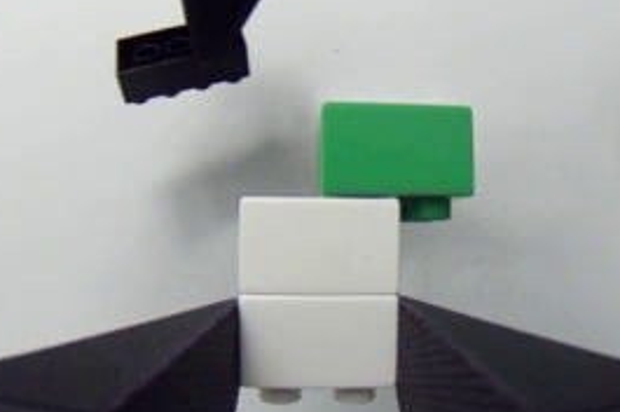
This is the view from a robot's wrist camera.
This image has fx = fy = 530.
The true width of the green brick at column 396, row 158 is 2 centimetres.
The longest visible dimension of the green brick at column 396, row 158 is 3 centimetres.
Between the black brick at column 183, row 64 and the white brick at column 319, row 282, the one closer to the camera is the white brick.
